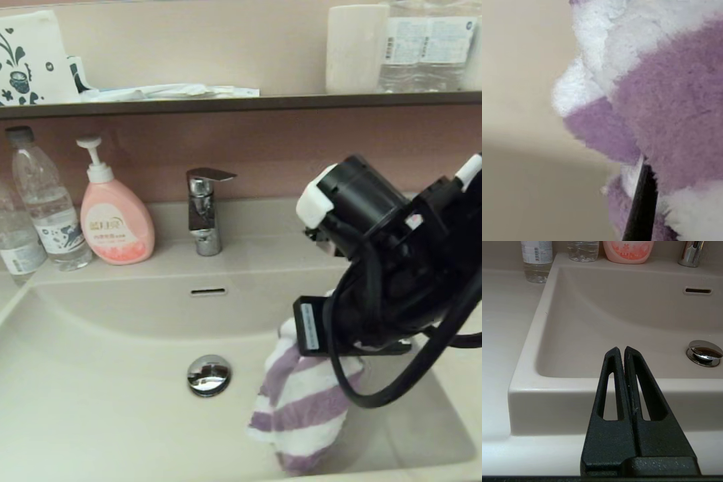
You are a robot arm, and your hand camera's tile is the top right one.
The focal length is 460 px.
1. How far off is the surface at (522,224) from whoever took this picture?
275 mm
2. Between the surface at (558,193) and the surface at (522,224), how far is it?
28 mm
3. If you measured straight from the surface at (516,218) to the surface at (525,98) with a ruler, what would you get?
78 mm
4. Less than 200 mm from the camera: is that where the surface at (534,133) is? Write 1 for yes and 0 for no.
0
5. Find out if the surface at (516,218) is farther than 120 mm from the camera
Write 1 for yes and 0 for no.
1
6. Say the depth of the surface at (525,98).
310 mm
